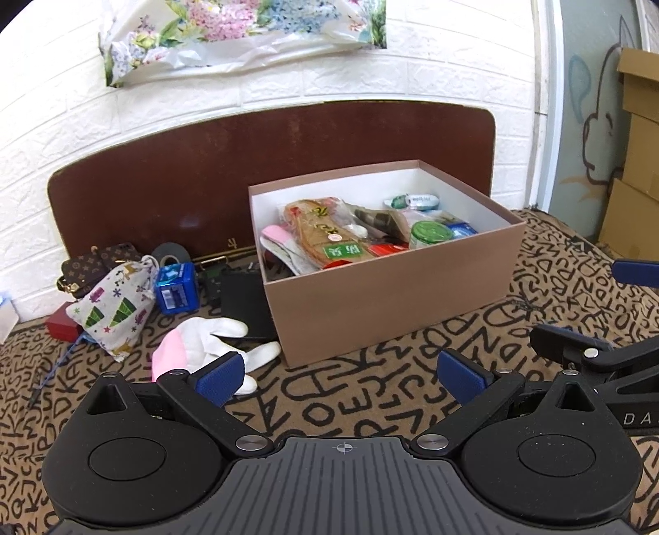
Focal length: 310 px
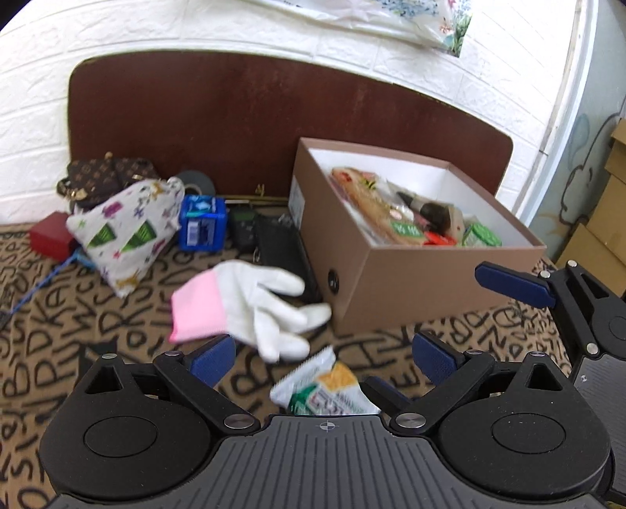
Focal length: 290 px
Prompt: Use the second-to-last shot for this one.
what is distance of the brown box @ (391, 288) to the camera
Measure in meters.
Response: 0.297 m

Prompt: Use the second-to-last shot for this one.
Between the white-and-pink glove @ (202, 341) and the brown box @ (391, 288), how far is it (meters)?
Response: 0.215 m

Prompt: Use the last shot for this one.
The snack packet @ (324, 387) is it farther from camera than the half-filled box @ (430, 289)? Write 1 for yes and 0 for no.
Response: 0

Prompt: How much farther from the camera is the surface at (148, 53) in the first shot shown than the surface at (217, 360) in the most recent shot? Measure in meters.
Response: 0.166 m

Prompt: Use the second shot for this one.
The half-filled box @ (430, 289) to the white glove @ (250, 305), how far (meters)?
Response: 0.182 m

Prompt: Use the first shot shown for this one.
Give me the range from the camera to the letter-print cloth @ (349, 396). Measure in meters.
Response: 0.287 m

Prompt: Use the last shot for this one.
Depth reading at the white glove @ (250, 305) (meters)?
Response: 0.266 m

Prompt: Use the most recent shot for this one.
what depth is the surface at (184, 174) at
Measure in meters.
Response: 0.376 m

